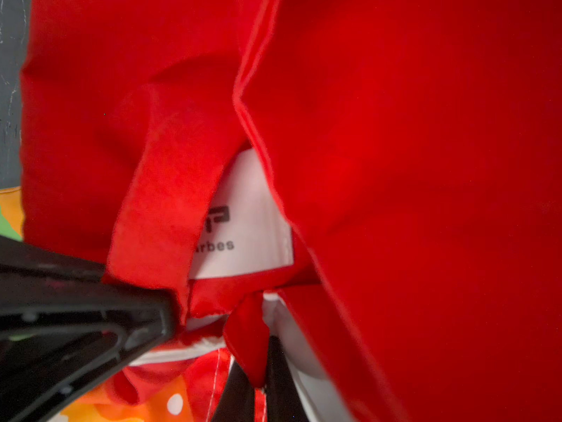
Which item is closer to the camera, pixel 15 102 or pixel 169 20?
pixel 169 20

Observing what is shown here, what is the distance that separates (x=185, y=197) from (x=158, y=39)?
6.2 cm

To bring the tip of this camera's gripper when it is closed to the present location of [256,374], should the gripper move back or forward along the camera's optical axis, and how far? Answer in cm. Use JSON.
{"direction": "back", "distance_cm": 2.2}

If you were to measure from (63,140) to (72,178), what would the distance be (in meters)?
0.014

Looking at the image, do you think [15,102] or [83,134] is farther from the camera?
[15,102]

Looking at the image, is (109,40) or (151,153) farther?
(109,40)

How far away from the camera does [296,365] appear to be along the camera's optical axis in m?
0.081

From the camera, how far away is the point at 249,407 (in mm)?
64

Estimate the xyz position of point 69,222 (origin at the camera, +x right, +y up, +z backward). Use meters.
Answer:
(-0.083, -0.004, -0.086)

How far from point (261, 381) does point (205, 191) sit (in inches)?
2.27

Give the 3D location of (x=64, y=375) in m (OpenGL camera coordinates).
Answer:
(-0.062, -0.044, -0.062)

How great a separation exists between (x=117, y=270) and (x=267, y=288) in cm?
4.7

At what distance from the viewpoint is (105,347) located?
0.066 metres

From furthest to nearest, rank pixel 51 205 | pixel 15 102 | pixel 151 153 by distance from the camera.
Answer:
1. pixel 15 102
2. pixel 51 205
3. pixel 151 153

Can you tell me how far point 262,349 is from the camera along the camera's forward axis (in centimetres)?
8.0

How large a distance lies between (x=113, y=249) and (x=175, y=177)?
0.082 ft

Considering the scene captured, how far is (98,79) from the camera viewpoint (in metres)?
0.088

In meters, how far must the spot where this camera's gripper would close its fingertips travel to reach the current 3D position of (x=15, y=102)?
0.315

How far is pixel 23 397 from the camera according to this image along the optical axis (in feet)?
0.193

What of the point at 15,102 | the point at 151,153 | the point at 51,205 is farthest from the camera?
the point at 15,102

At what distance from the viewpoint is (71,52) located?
0.083 metres

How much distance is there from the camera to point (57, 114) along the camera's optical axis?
8.5 centimetres

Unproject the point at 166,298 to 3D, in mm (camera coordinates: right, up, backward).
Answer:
(-36, -25, -71)

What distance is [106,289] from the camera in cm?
6.3

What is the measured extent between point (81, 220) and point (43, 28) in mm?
66

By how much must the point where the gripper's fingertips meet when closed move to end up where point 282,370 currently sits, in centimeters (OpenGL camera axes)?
(0.7, 0.5, 2.0)
